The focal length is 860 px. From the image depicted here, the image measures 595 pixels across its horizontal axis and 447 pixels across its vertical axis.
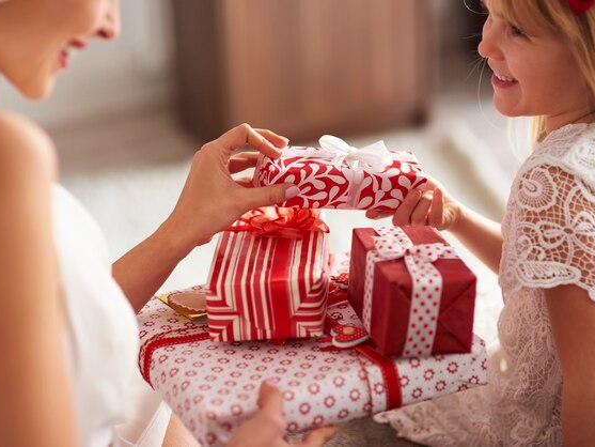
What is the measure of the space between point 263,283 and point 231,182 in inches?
7.8

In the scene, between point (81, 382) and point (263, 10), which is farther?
point (263, 10)

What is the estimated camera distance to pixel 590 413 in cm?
116

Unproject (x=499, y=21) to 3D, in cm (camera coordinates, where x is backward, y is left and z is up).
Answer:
(-130, -30, 30)

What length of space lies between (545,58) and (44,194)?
0.80m

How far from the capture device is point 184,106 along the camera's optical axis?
3.23 metres

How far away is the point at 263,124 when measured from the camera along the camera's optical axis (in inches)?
117

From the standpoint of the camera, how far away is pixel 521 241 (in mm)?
1198

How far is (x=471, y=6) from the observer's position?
357 centimetres

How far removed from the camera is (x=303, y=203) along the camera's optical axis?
1258 millimetres

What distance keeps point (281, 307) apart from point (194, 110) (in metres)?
2.12

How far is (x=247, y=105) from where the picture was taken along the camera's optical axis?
293 centimetres

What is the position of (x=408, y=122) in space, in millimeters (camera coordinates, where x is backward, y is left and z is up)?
(-3163, -406, 369)

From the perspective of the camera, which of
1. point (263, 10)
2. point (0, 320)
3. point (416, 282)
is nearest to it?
point (0, 320)

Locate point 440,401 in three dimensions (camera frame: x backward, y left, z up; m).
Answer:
(-1.49, -0.25, -0.31)

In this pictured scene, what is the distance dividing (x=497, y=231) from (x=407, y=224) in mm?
277

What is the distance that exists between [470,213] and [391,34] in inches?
65.3

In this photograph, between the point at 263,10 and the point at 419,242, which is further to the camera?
the point at 263,10

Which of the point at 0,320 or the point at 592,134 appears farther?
the point at 592,134

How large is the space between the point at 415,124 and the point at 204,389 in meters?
2.26

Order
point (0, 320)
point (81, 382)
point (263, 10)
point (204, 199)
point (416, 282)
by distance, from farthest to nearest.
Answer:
1. point (263, 10)
2. point (204, 199)
3. point (416, 282)
4. point (81, 382)
5. point (0, 320)

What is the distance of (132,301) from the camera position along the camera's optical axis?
122 cm

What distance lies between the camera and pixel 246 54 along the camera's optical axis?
9.36 ft
